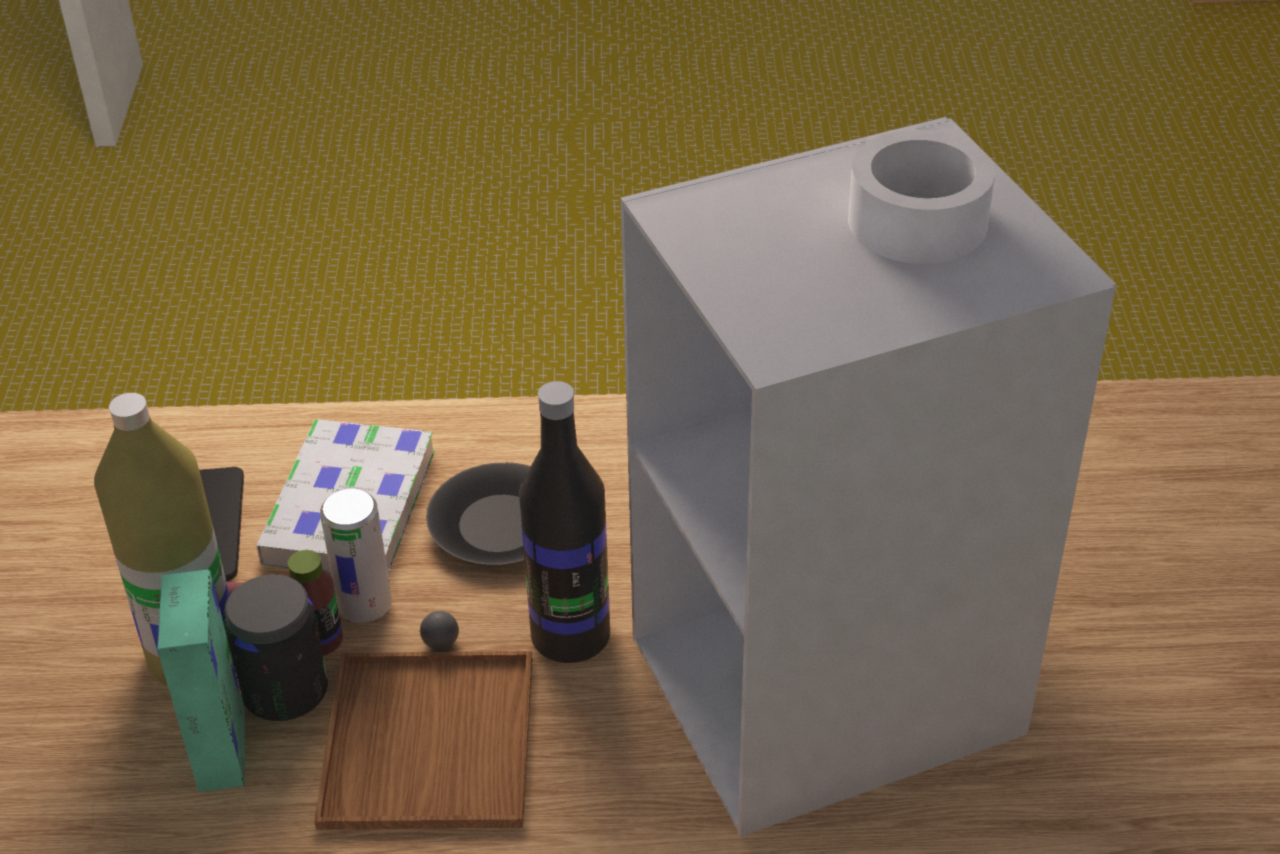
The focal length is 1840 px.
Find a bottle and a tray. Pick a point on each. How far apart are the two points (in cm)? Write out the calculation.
Bottle: pixel (564, 538), depth ≈ 161.2 cm
Tray: pixel (427, 741), depth ≈ 165.2 cm
Difference across the image ≈ 22.3 cm
Depth difference = 165.2 − 161.2 = 4.0 cm
Straight-line distance = √(difference across the image² + depth difference²) = √(22.3² + 4.0²) = 22.7 cm
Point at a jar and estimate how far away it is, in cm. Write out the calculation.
Position in the image: (275, 647)
Edge pixels: (260, 576), (289, 719)
Size in the image = √((289 − 260)² + (719 − 576)²) = 146 px
Real size ≈ 13.4 cm
Distance from the camera = focal length × real size ÷ size in the image = 1840 × 13.4 ÷ 146 = 168.9 cm
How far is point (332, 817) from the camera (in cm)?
158.2
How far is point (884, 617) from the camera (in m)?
1.457
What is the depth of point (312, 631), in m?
1.633
